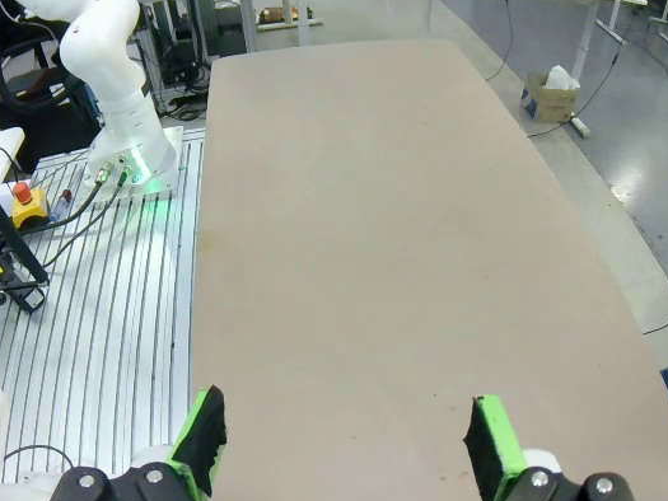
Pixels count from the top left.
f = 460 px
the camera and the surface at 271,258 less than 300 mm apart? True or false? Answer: false
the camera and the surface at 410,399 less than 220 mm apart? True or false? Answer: false
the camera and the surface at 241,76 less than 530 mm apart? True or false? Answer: false
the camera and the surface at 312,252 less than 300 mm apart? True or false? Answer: false
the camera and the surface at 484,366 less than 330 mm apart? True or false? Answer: false
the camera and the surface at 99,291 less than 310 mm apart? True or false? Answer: false
